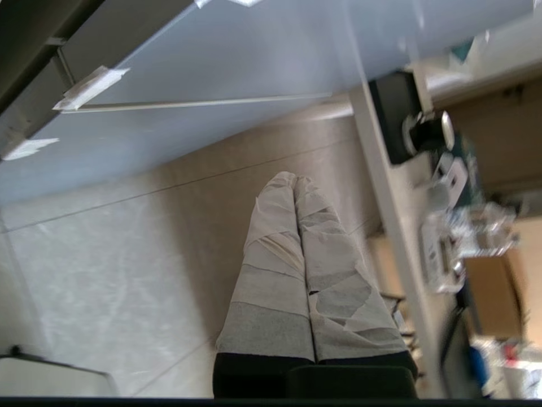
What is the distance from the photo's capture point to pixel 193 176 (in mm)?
1588

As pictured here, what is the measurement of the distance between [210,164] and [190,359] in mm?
819

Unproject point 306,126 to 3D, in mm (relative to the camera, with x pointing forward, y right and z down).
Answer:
(2420, 223, -494)

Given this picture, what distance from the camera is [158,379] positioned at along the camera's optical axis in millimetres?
1258

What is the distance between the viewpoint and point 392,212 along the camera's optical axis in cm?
85.7

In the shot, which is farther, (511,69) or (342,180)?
(342,180)

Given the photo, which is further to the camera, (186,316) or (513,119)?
(513,119)

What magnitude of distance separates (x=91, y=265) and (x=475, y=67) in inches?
80.22

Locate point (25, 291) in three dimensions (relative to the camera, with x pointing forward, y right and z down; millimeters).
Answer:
(1013, -689, 247)

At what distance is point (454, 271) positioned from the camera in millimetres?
995

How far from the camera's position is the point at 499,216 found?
0.975 m

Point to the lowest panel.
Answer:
(125, 147)

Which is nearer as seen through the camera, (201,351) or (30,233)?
(30,233)

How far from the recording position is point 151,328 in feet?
4.199

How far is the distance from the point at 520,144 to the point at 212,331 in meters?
2.040

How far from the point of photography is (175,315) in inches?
53.77

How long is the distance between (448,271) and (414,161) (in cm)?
29.7

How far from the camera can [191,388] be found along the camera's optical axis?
1.352 metres
